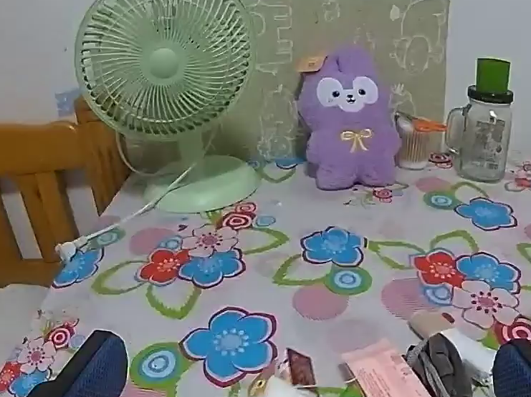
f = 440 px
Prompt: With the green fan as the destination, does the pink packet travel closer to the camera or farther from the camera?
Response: farther

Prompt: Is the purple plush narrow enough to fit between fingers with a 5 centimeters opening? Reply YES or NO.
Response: NO

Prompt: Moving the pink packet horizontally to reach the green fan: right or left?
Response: left

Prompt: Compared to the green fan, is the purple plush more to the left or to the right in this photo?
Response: right

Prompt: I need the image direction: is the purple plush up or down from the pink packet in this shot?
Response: up

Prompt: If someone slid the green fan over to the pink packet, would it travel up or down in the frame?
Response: down

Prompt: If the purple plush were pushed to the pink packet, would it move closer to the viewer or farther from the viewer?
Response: closer

